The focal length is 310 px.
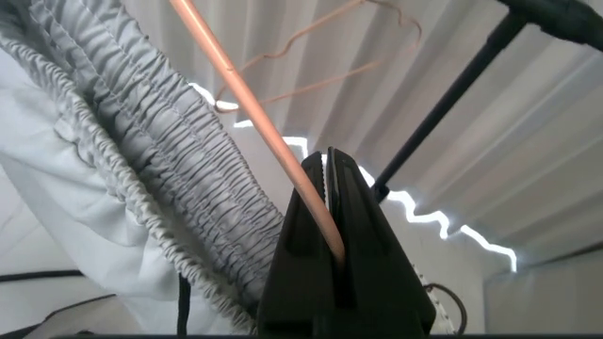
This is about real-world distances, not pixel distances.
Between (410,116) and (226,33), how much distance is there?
2.749 ft

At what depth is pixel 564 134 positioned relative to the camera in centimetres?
94.6

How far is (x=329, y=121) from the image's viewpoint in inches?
52.47

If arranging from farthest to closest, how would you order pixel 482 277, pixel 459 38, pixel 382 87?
pixel 482 277, pixel 382 87, pixel 459 38

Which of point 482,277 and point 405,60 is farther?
point 482,277

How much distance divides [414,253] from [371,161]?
0.46m

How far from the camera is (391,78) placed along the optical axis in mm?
1099

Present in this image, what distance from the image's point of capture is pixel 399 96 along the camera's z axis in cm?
113.4

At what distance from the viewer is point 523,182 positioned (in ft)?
3.68

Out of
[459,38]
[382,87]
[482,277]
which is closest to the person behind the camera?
[459,38]

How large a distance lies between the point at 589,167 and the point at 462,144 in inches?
15.03

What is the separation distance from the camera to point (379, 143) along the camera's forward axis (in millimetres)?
1342

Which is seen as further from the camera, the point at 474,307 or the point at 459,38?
the point at 474,307

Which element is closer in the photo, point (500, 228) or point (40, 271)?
point (40, 271)

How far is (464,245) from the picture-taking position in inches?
57.20

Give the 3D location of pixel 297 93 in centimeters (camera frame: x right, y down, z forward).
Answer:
(-0.3, -33.4, 133.1)

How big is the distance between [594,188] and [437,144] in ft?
1.68

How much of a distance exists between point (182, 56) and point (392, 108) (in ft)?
3.39

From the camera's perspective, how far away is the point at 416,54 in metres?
1.00

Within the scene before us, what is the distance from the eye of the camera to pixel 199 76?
61.79 inches

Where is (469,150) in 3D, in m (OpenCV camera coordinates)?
(0.656, -0.076, 1.150)

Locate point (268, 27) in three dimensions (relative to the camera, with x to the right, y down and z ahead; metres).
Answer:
(-0.113, -0.556, 1.185)

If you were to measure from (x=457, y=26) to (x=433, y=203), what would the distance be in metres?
0.80
